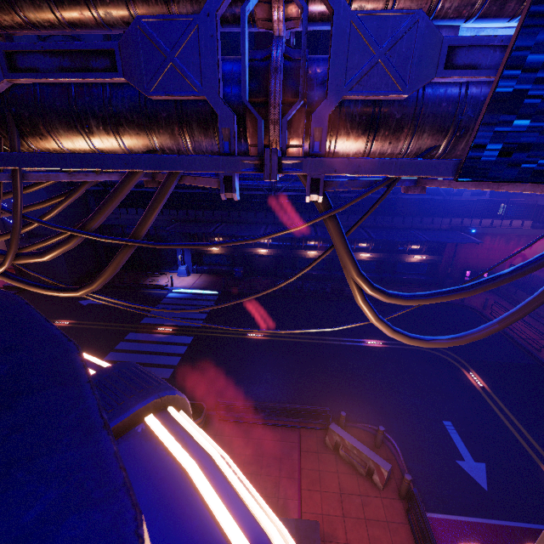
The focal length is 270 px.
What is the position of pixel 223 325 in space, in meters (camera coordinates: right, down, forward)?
(-3.55, 3.92, 20.09)

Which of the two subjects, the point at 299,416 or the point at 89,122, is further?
the point at 299,416

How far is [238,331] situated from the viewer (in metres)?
19.3

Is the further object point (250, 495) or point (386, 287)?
point (386, 287)

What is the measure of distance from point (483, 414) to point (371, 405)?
532 centimetres

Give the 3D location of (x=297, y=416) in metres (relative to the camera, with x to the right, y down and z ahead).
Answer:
(1.22, 6.85, 12.85)

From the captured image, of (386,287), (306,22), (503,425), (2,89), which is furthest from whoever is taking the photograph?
(386,287)

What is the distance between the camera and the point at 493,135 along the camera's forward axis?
2.81m

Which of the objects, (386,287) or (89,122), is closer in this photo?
(89,122)

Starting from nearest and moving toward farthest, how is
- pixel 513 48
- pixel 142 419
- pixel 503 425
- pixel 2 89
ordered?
pixel 142 419, pixel 513 48, pixel 2 89, pixel 503 425

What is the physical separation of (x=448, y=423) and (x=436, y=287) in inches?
667

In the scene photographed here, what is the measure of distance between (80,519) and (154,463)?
915mm

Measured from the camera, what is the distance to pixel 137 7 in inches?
128

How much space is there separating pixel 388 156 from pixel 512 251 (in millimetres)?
29649

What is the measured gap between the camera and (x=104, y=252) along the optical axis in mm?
28906

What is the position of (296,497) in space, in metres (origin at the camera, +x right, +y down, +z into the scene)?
(0.85, 7.92, 9.55)

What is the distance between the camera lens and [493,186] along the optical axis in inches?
165

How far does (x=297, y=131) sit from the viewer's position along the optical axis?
356 centimetres

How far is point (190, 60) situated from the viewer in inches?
118

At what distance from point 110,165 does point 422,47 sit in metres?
3.77

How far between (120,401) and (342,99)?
11.6 feet

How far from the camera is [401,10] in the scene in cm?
269

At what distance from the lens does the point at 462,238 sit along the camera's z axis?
2184cm
